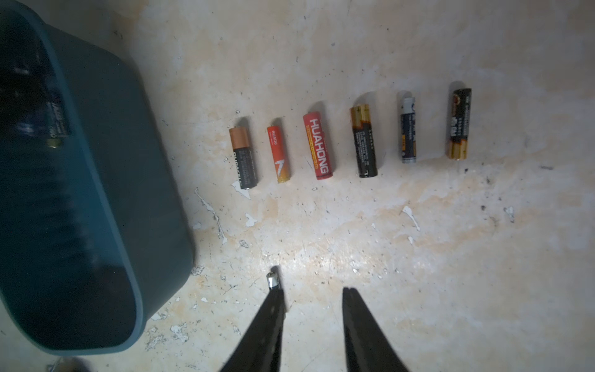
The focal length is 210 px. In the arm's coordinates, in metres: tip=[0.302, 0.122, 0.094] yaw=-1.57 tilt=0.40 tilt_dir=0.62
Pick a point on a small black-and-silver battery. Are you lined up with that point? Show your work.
Small black-and-silver battery: pixel (407, 106)
Going straight down, the gripper lands at: (333, 233)
Offset right in the image: about 0.049 m
Offset up in the image: about 0.092 m
Image right, in the arm's axes = (cos(yaw), sin(yaw)) = (cos(-1.57), sin(-1.57)) = (0.001, -1.000)
Image up, in the arm's axes = (-sin(yaw), cos(yaw)) = (1.000, 0.001)
Move = offset right * image right + offset up * image up = 0.049 * (0.001, -1.000) + 0.092 * (1.000, 0.001) = (0.092, -0.049) m
Goal = tip + move = (0.302, 0.122) + (0.092, -0.049) = (0.394, 0.073) m
Length of the move = sqrt(0.092^2 + (-0.049)^2) = 0.104 m
Lined up (within 0.02 m)? 0.104 >= 0.02, so no
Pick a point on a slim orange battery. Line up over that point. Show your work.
Slim orange battery: pixel (275, 136)
Going straight down, the gripper lands at: (333, 233)
Offset right in the image: about -0.046 m
Offset up in the image: about 0.074 m
Image right, in the arm's axes = (cos(yaw), sin(yaw)) = (cos(-1.57), sin(-1.57)) = (0.001, -1.000)
Image up, in the arm's axes = (-sin(yaw), cos(yaw)) = (1.000, 0.001)
Move = offset right * image right + offset up * image up = -0.046 * (0.001, -1.000) + 0.074 * (1.000, 0.001) = (0.074, 0.046) m
Goal = tip + move = (0.302, 0.122) + (0.074, 0.046) = (0.376, 0.168) m
Length of the move = sqrt(0.074^2 + 0.046^2) = 0.087 m
Lined up already (within 0.02 m)? 0.087 >= 0.02, so no
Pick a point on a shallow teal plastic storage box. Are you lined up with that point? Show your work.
Shallow teal plastic storage box: pixel (98, 248)
Going straight down, the gripper lands at: (333, 233)
Offset right in the image: about -0.266 m
Offset up in the image: about -0.041 m
Image right, in the arm's axes = (cos(yaw), sin(yaw)) = (cos(-1.57), sin(-1.57)) = (0.001, -1.000)
Image up, in the arm's axes = (-sin(yaw), cos(yaw)) = (1.000, 0.001)
Move = offset right * image right + offset up * image up = -0.266 * (0.001, -1.000) + (-0.041) * (1.000, 0.001) = (-0.041, 0.266) m
Goal = tip + move = (0.302, 0.122) + (-0.041, 0.266) = (0.261, 0.388) m
Length of the move = sqrt((-0.041)^2 + 0.266^2) = 0.269 m
Lined up (within 0.02 m)? 0.269 >= 0.02, so no
